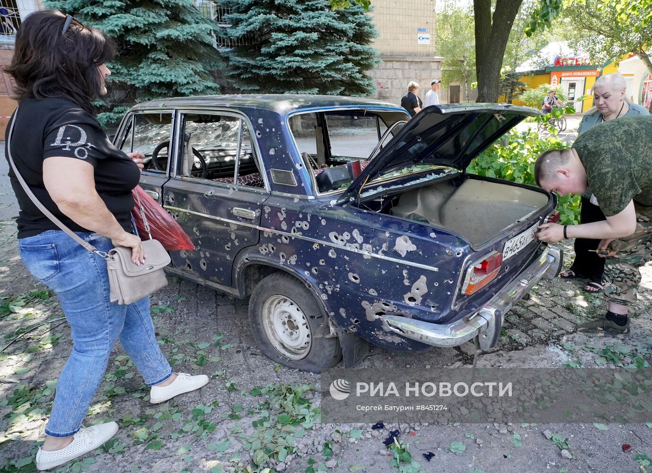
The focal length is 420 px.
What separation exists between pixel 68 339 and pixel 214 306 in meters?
1.21

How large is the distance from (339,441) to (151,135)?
10.5 feet

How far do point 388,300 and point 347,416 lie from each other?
86 cm

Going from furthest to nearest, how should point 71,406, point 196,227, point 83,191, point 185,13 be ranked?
1. point 185,13
2. point 196,227
3. point 71,406
4. point 83,191

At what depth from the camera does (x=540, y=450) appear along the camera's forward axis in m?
2.36

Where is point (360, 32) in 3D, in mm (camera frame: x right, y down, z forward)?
(1082, -6427, 13242)

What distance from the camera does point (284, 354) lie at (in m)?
3.11

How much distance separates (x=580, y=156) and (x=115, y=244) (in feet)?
9.11

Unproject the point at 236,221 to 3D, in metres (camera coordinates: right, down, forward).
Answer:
(-0.63, -0.11, 2.95)

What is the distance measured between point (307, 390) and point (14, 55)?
244cm

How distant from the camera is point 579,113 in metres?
30.1

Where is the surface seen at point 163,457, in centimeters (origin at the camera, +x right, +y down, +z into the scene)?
(-90, 123, 234)

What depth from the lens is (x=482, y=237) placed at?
3.38 m

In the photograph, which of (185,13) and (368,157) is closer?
(368,157)

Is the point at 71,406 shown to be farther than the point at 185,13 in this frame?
No

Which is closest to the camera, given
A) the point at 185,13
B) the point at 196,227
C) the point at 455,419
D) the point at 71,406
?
the point at 71,406

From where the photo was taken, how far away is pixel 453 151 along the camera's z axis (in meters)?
3.49

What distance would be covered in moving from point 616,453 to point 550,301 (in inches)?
72.3

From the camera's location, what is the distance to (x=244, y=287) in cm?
316

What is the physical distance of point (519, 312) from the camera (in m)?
3.77

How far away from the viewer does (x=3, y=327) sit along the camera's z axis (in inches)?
146

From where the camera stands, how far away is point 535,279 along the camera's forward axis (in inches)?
115
